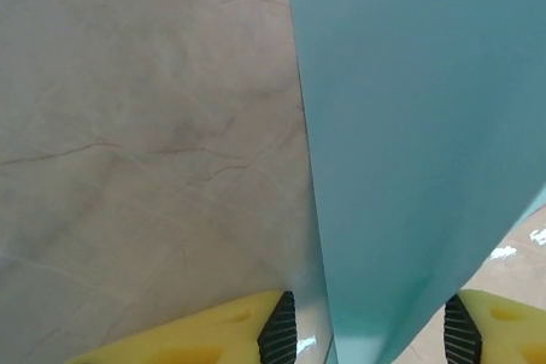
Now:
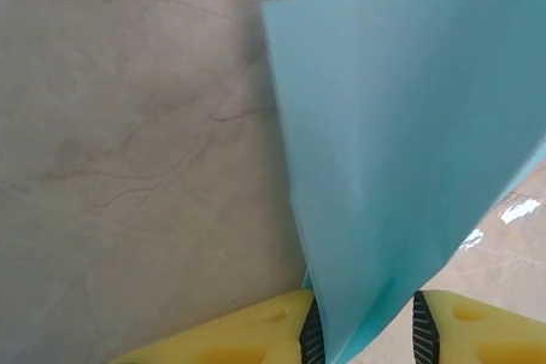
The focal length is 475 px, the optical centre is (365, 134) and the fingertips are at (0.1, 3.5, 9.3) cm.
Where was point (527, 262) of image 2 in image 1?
out of view
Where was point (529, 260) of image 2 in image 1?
out of view
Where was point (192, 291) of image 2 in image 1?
[271, 263]
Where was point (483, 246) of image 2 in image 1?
[530, 244]
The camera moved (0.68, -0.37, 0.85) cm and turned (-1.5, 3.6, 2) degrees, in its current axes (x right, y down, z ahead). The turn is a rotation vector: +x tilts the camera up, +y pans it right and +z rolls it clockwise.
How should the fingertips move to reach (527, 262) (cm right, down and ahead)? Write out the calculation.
In image 1: out of view, so can't triangulate
Estimated depth ~ 13.3 cm
Right of the camera = (x - centre x) * depth / focal length = (527 - 365) * 13.3 / 475 = 4.5 cm
Down from the camera = (y - centre y) * depth / focal length = (262 - 134) * 13.3 / 475 = 3.6 cm
From the fingertips = (right, down, depth) - fingertips = (4.5, 3.6, 13.3) - (0.1, 3.5, 9.3) = (4.4, 0.1, 4.0) cm
Between the fingers? no
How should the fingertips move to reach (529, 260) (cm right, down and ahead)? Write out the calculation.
In image 1: out of view, so can't triangulate
Estimated depth ~ 13.4 cm
Right of the camera = (x - centre x) * depth / focal length = (529 - 365) * 13.4 / 475 = 4.6 cm
Down from the camera = (y - centre y) * depth / focal length = (260 - 134) * 13.4 / 475 = 3.6 cm
From the fingertips = (right, down, depth) - fingertips = (4.6, 3.6, 13.4) - (0.1, 3.5, 9.3) = (4.5, 0.1, 4.1) cm
Between the fingers? no
